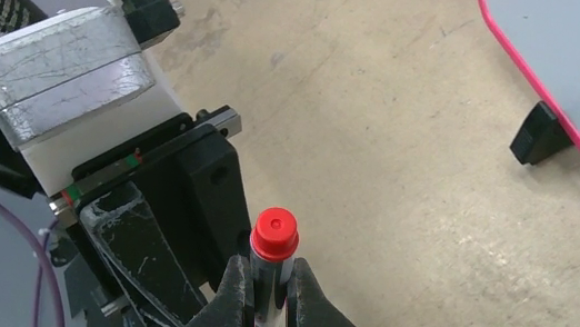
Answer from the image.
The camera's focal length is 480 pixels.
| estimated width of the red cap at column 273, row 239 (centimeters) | 1 |
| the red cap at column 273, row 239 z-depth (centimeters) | 11 |
